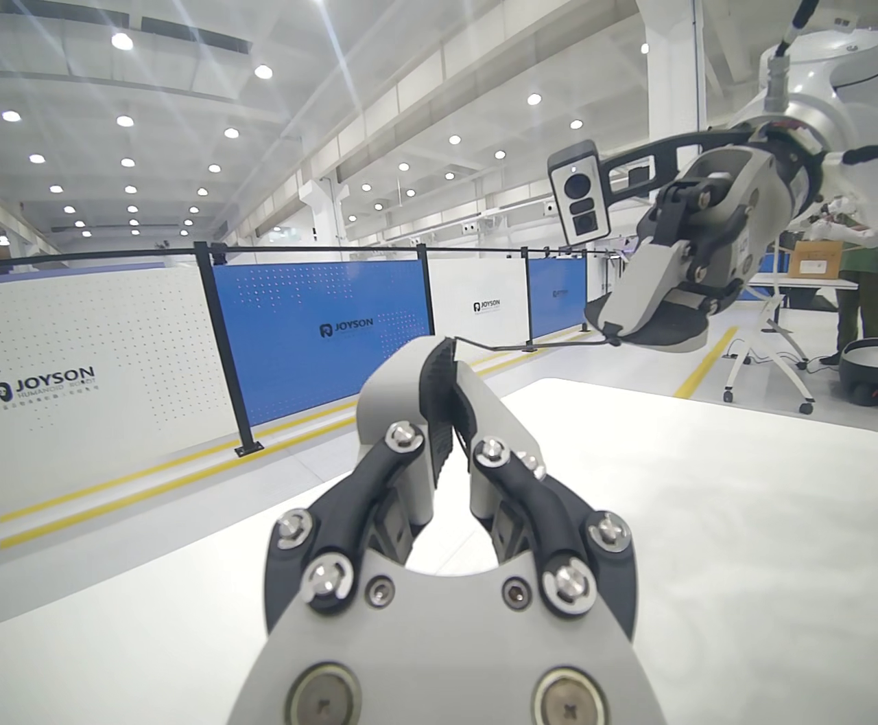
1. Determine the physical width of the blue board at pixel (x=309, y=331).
0.89 meters.
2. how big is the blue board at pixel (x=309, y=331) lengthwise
1.35 meters.
